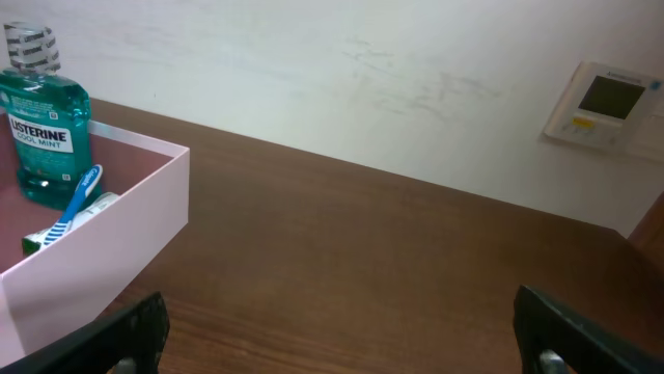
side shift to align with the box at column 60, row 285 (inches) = 7 to the left
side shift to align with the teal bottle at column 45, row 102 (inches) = 10 to the left
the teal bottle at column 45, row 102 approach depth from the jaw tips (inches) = 9
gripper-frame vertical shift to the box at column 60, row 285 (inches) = 3 down
